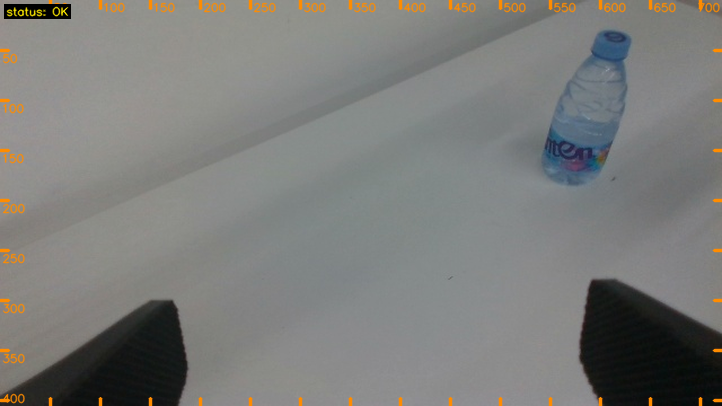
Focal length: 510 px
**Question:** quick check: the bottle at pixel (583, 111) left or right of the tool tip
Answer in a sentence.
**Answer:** I'd say right.

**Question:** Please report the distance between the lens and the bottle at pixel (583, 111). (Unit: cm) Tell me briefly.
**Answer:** Around 49.7 centimeters.

